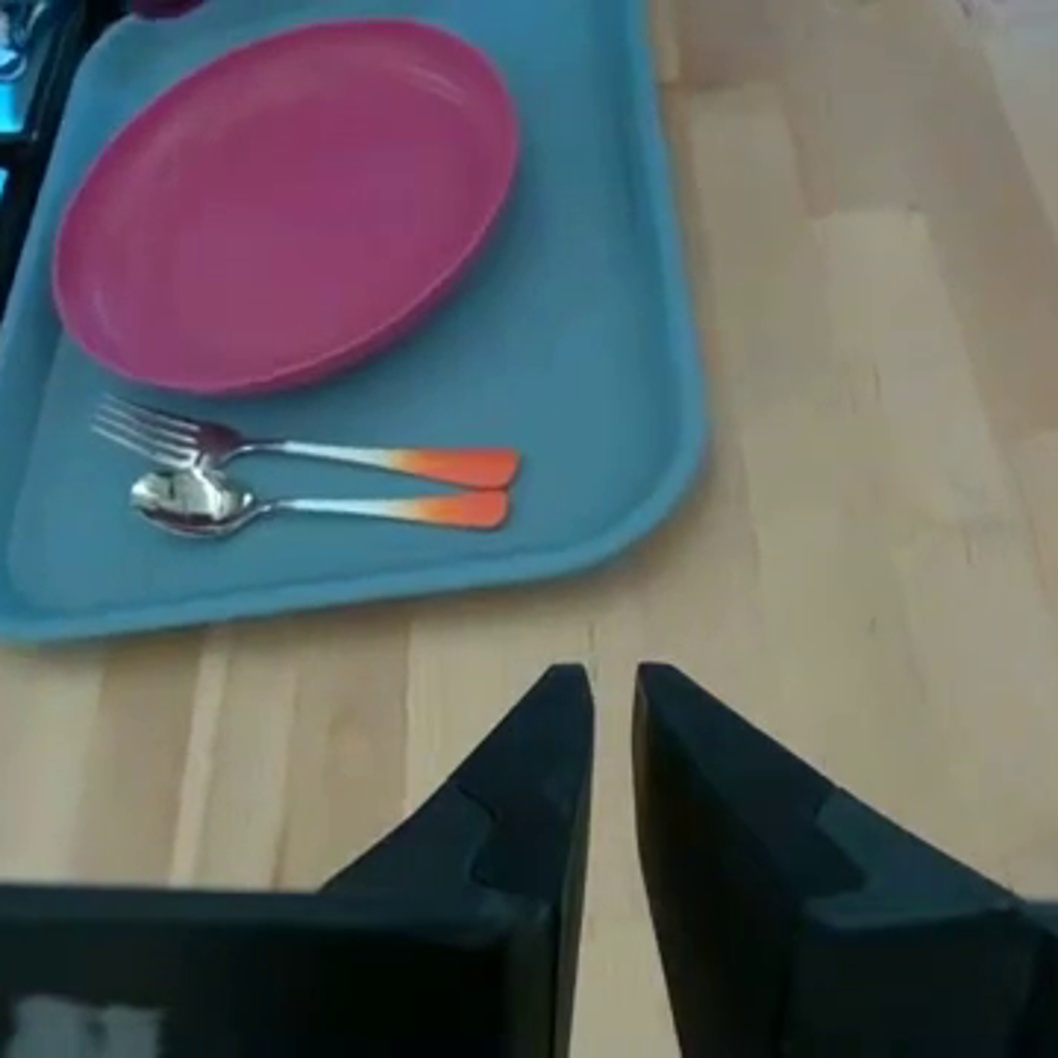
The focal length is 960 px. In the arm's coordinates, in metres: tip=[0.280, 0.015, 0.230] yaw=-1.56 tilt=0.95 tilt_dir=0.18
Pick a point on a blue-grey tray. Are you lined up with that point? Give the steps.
Blue-grey tray: pixel (545, 368)
Where the gripper would land, going straight down: (717, 994)
Error right in the image ≈ -0.047 m
Error up in the image ≈ 0.258 m
Image right, in the arm's axes = (cos(yaw), sin(yaw)) = (cos(-1.56), sin(-1.56)) = (0.011, -1.000)
Image up, in the arm's axes = (-sin(yaw), cos(yaw)) = (1.000, 0.011)
Move = error right × image right + error up × image up = -0.047 × (0.011, -1.000) + 0.258 × (1.000, 0.011) = (0.257, 0.050) m
Goal = tip + move = (0.280, 0.015) + (0.257, 0.050) = (0.537, 0.065) m
Length of the move = √(0.257² + 0.050²) = 0.262 m
Lined up (within 0.02 m)? 0.262 ≥ 0.02, so no
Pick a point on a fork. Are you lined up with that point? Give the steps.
Fork: pixel (192, 442)
Where the gripper would land, going straight down: (717, 994)
Error right in the image ≈ -0.219 m
Error up in the image ≈ 0.244 m
Image right, in the arm's axes = (cos(yaw), sin(yaw)) = (cos(-1.56), sin(-1.56)) = (0.011, -1.000)
Image up, in the arm's axes = (-sin(yaw), cos(yaw)) = (1.000, 0.011)
Move = error right × image right + error up × image up = -0.219 × (0.011, -1.000) + 0.244 × (1.000, 0.011) = (0.242, 0.222) m
Goal = tip + move = (0.280, 0.015) + (0.242, 0.222) = (0.522, 0.237) m
Length of the move = √(0.242² + 0.222²) = 0.328 m
Lined up (within 0.02 m)? 0.328 ≥ 0.02, so no
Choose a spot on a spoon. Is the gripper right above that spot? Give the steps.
Spoon: pixel (192, 501)
Where the gripper would land, going straight down: (717, 994)
Error right in the image ≈ -0.205 m
Error up in the image ≈ 0.201 m
Image right, in the arm's axes = (cos(yaw), sin(yaw)) = (cos(-1.56), sin(-1.56)) = (0.011, -1.000)
Image up, in the arm's axes = (-sin(yaw), cos(yaw)) = (1.000, 0.011)
Move = error right × image right + error up × image up = -0.205 × (0.011, -1.000) + 0.201 × (1.000, 0.011) = (0.199, 0.207) m
Goal = tip + move = (0.280, 0.015) + (0.199, 0.207) = (0.479, 0.222) m
Length of the move = √(0.199² + 0.207²) = 0.287 m
Lined up (within 0.02 m)? 0.287 ≥ 0.02, so no
